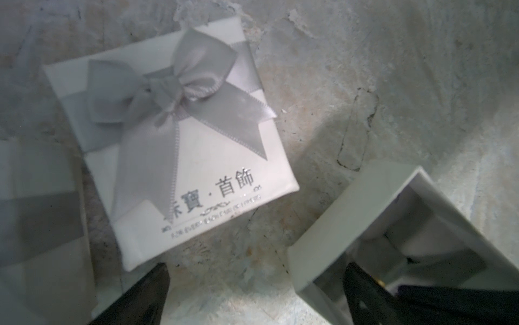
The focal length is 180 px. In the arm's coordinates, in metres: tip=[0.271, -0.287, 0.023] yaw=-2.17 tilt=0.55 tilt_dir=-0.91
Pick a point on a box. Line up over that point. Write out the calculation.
Box: pixel (228, 179)
Spot straight below the gripper: (251, 255)
Offset right in the image ≈ -0.015 m
Offset up in the image ≈ 0.044 m
Image right, in the arm's axes = (cos(yaw), sin(yaw)) = (cos(-2.17), sin(-2.17)) = (-0.564, -0.826)
Image up, in the arm's axes = (-sin(yaw), cos(yaw)) = (0.826, -0.564)
Move = offset right × image right + offset up × image up = -0.015 × (-0.564, -0.826) + 0.044 × (0.826, -0.564) = (0.045, -0.012) m
Goal = tip + move = (0.271, -0.287) + (0.045, -0.012) = (0.316, -0.299) m
Length of the move = √(0.045² + (-0.012)²) = 0.047 m
Lined up already (within 0.02 m)? 0.047 ≥ 0.02, so no
